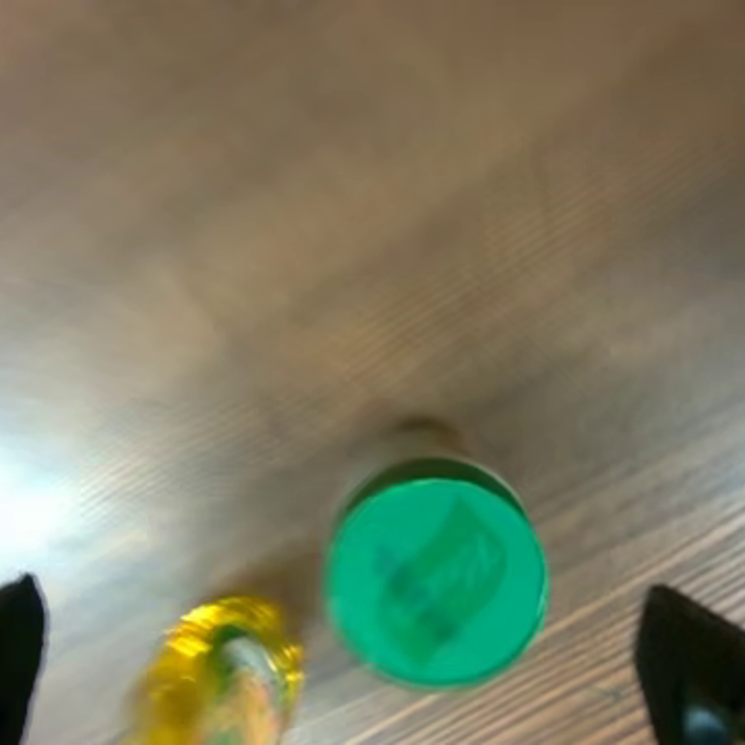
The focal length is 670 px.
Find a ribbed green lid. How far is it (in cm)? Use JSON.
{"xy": [435, 557], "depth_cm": 20.0}
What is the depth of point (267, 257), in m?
0.282
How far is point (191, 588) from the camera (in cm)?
29.9
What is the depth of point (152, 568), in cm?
29.9
